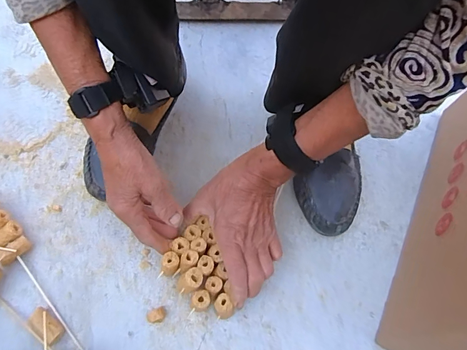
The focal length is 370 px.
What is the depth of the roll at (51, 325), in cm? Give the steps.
Endpoints: (32, 312), (59, 340)
Actual size ≈ 4.1 cm
Size in the image = √((59 - 32)² + (340 - 312)²) = 39 px
Distance from the camera = focal length × actual size / size in the image = 370 × 4.1 / 39 = 38.9 cm
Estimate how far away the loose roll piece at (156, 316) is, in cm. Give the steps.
Endpoints: (146, 314), (166, 314)
Actual size ≈ 2.2 cm
Size in the image = 166 - 146 = 20 px
Distance from the camera = focal length × actual size / size in the image = 370 × 2.2 / 20 = 40.7 cm
